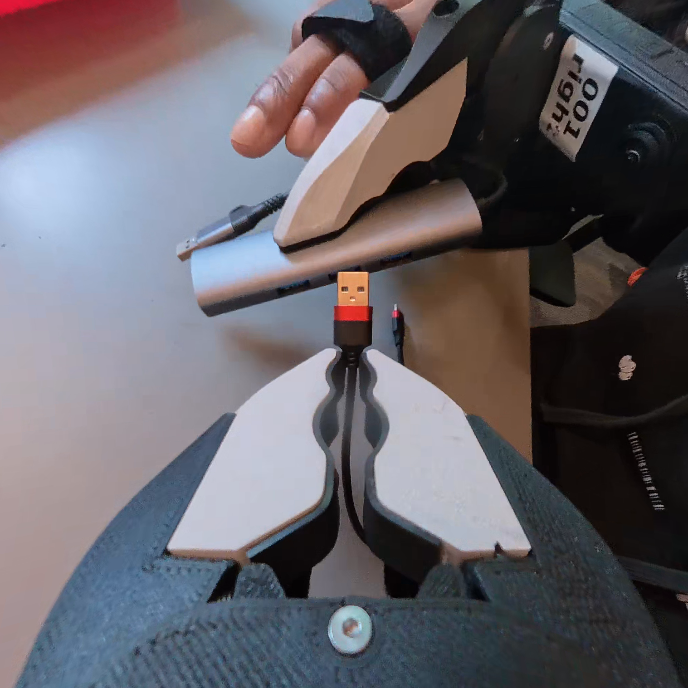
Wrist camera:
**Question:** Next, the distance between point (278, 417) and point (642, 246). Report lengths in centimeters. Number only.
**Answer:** 39.5

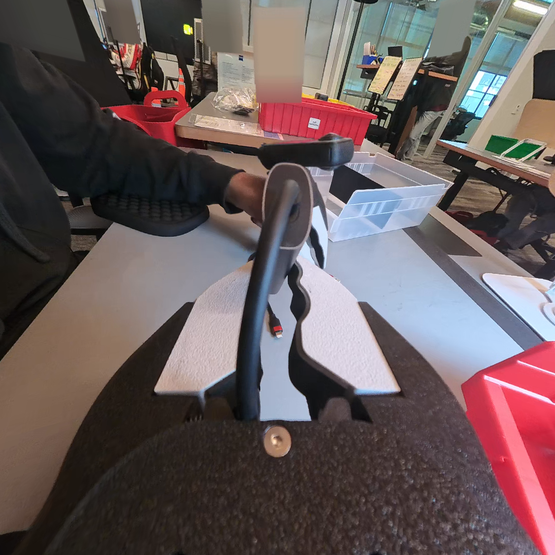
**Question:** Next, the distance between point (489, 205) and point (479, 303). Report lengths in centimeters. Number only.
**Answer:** 399.3

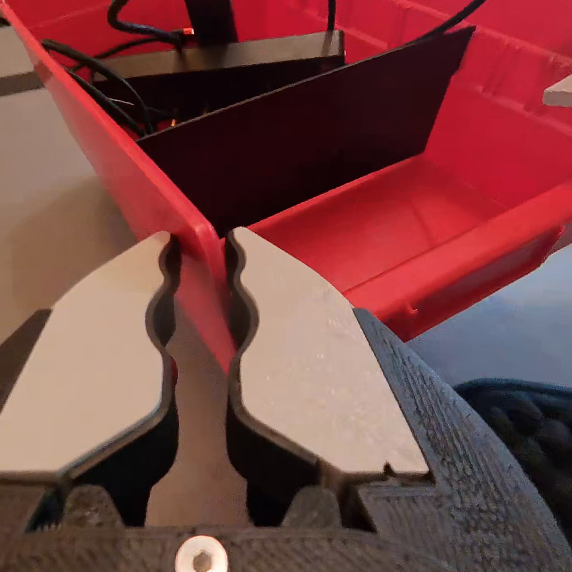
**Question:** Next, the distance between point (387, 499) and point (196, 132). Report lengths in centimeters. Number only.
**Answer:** 16.0

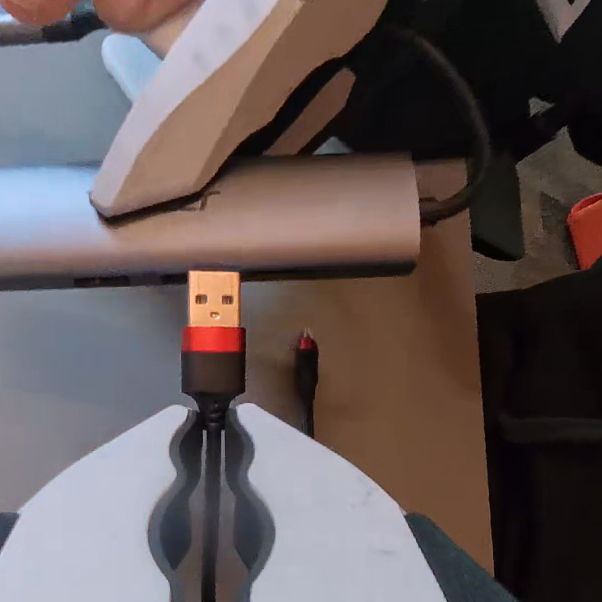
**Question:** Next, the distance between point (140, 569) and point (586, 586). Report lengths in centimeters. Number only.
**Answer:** 25.3

